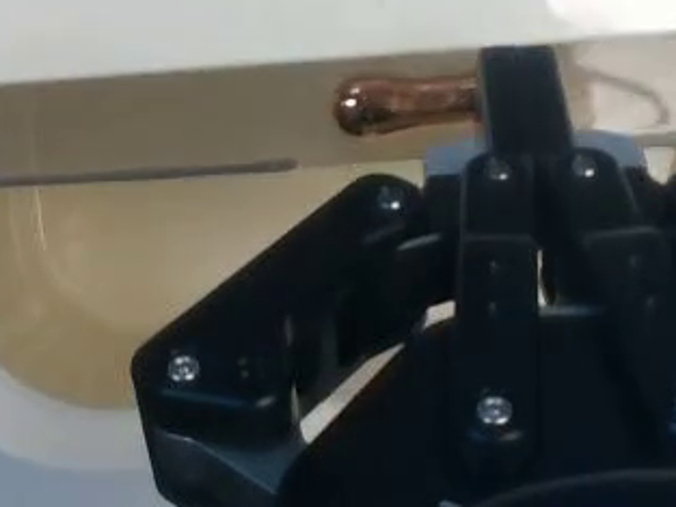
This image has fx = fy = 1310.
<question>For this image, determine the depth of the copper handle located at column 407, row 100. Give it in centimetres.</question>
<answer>Roughly 27.4 cm</answer>
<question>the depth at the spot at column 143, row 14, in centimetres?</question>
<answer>Roughly 27.4 cm</answer>
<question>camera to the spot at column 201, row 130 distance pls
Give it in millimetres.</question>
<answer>Roughly 282 mm</answer>
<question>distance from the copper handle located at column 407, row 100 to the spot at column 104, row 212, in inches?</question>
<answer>Roughly 11.9 in</answer>
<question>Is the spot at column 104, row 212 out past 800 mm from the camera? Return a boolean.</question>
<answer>False</answer>
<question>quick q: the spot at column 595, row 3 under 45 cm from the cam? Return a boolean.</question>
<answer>True</answer>
